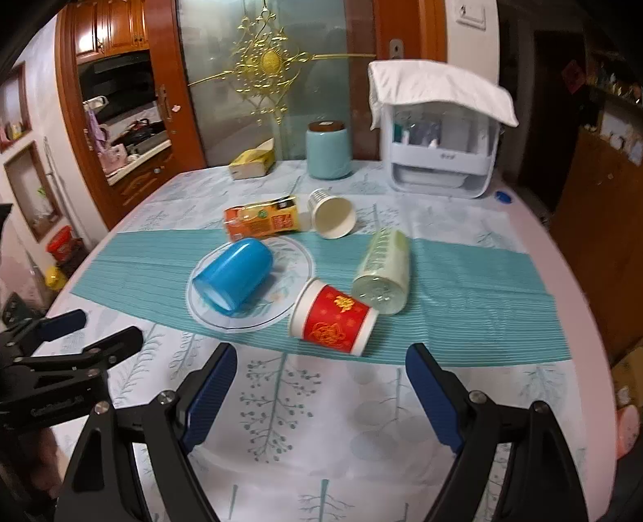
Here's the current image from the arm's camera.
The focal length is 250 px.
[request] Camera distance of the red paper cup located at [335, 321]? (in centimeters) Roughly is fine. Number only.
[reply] 23
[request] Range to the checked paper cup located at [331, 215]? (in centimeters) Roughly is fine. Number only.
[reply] 40
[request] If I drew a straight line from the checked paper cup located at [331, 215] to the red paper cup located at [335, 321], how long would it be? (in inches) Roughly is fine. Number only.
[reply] 8
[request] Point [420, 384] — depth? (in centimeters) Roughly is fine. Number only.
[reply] 10
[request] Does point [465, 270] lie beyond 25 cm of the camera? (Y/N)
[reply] Y.
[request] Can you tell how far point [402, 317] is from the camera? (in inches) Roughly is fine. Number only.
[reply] 11
